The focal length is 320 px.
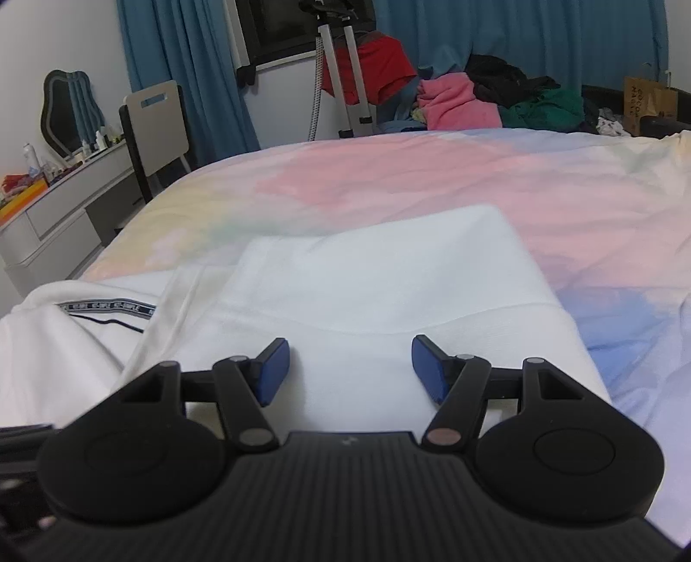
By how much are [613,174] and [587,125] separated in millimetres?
712

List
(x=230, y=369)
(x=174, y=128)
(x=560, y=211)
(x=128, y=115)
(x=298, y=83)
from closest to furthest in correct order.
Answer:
(x=230, y=369) < (x=560, y=211) < (x=128, y=115) < (x=174, y=128) < (x=298, y=83)

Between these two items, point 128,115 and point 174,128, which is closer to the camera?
point 128,115

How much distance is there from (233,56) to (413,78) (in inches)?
40.12

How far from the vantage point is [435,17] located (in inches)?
43.83

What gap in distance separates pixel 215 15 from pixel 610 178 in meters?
1.87

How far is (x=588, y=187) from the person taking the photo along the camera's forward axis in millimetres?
336

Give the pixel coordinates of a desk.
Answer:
(51,203)

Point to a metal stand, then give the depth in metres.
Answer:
(330, 63), 0.942 metres

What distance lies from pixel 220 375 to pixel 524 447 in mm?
77

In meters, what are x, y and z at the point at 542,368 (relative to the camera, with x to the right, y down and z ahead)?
(0.055, 0.027, 0.080)

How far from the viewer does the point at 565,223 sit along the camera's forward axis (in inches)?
11.51

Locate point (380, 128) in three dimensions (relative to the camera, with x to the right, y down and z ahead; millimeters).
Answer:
(116, -613, 1249)

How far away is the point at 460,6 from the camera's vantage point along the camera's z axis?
1.05 meters

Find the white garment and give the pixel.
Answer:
(366, 281)

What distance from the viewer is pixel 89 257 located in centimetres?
98.2

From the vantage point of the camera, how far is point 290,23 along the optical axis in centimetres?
135.1

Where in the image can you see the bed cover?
(432, 177)

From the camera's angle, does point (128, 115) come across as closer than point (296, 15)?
Yes

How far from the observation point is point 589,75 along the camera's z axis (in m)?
1.06

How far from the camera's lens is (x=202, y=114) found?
5.112 ft
